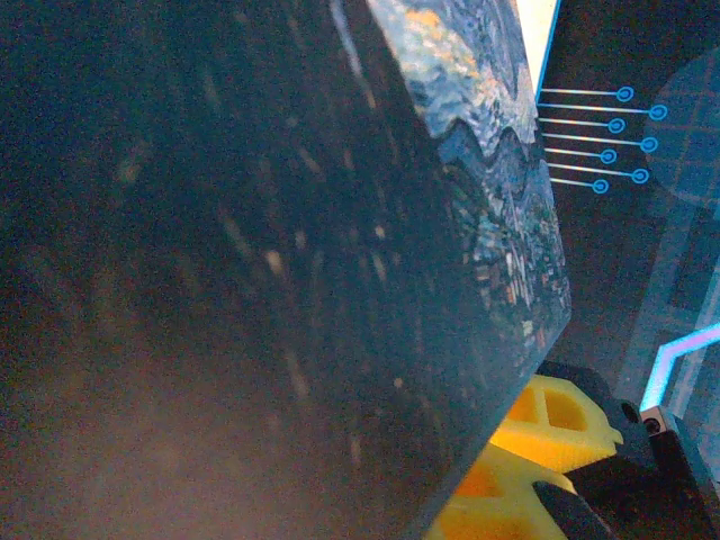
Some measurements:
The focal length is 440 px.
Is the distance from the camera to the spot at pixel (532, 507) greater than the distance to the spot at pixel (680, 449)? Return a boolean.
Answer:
False
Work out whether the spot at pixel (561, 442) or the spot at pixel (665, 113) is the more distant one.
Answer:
The spot at pixel (665, 113) is further.
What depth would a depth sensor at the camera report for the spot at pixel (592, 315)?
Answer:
Close to 561 mm.
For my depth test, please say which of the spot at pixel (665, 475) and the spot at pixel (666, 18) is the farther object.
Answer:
That's the spot at pixel (666, 18).
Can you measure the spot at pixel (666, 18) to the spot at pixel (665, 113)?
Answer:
It comes to 104 mm.
